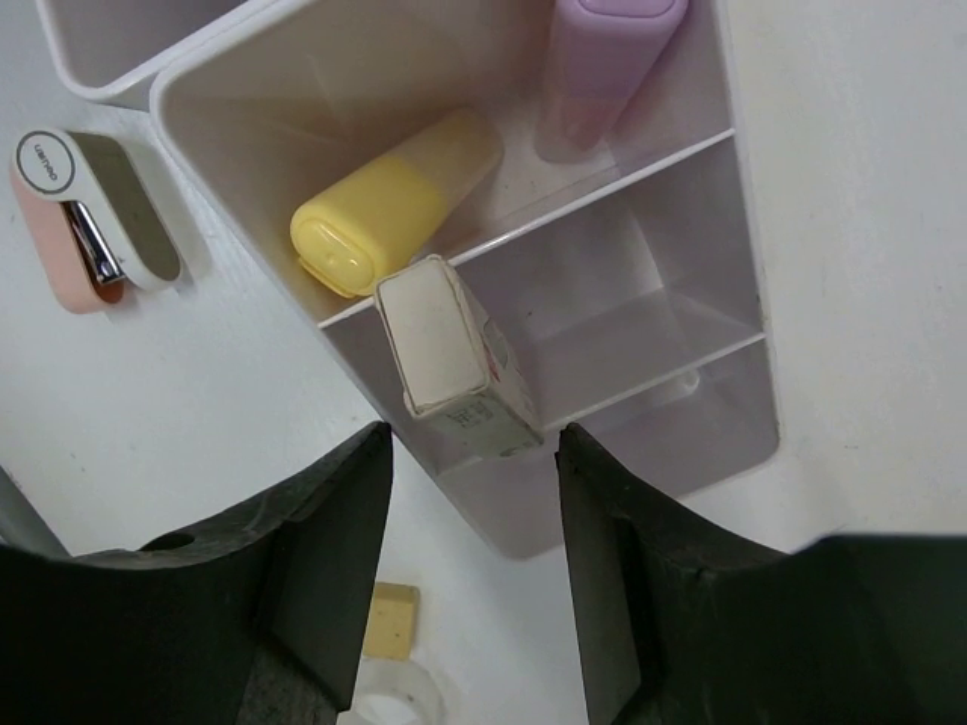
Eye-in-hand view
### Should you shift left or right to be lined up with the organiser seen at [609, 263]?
Right

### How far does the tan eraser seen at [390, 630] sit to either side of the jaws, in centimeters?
Left 4.2cm

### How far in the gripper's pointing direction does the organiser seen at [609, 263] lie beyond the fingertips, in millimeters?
Around 96mm

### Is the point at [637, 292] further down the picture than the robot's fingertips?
No

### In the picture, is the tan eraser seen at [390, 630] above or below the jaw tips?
Below

